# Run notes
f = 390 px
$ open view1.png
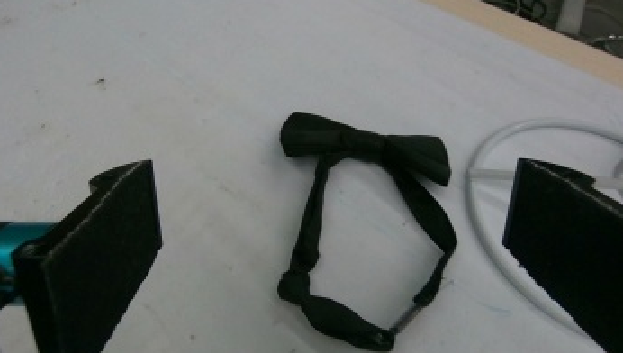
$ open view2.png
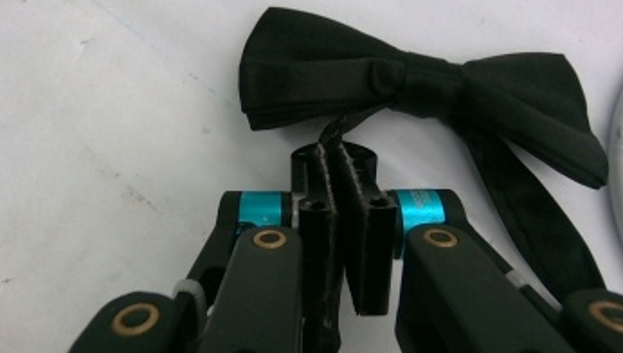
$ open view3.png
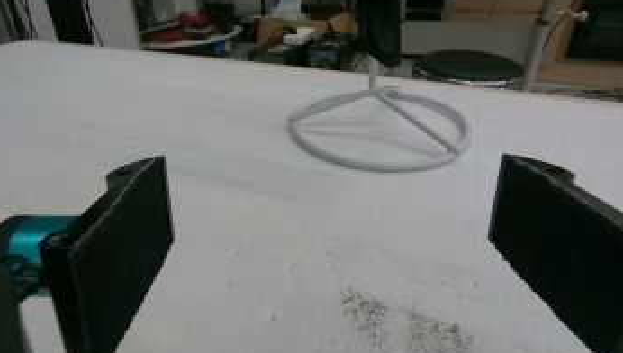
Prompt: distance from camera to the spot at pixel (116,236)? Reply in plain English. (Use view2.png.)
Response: The spot at pixel (116,236) sits 10.8 centimetres from the camera.

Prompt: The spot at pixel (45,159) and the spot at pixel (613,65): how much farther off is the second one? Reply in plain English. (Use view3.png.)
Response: Behind the spot at pixel (45,159), at a greater camera distance, sits the spot at pixel (613,65), by 202.7 centimetres.

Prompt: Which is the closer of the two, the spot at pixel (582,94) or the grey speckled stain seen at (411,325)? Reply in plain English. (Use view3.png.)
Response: Comparing the spot at pixel (582,94) with the grey speckled stain seen at (411,325), the nearer to the camera is the grey speckled stain seen at (411,325).

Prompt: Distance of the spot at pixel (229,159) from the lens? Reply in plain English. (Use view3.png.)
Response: The range from the camera to the spot at pixel (229,159) is 26.7 centimetres.

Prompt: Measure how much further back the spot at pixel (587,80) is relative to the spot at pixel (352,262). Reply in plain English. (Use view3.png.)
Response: The additional distance from the camera to the spot at pixel (587,80), beyond the spot at pixel (352,262), is 217.3 centimetres.

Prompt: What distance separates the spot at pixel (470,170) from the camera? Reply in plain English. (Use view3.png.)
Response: The distance from the camera to the spot at pixel (470,170) is 25.7 centimetres.

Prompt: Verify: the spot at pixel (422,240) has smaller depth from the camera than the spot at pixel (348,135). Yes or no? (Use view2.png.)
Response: Yes.

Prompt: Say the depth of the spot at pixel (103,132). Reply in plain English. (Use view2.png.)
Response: The picture puts the spot at pixel (103,132) at a depth of 11.5 centimetres.

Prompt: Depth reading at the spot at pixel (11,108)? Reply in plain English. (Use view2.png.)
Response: Relative to the camera, the spot at pixel (11,108) sits at a depth of 11.5 centimetres.

